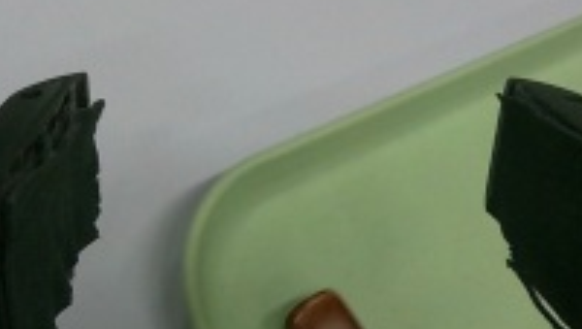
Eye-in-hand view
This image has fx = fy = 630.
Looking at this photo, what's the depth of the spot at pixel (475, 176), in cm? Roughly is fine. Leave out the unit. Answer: 19
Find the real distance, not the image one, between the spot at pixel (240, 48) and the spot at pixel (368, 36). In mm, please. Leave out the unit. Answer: 46
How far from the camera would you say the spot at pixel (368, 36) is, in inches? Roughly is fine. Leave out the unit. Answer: 8
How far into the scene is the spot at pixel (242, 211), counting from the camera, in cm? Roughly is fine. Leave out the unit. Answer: 16
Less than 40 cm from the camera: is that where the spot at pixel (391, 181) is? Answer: Yes.
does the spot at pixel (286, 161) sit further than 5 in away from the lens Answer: Yes.
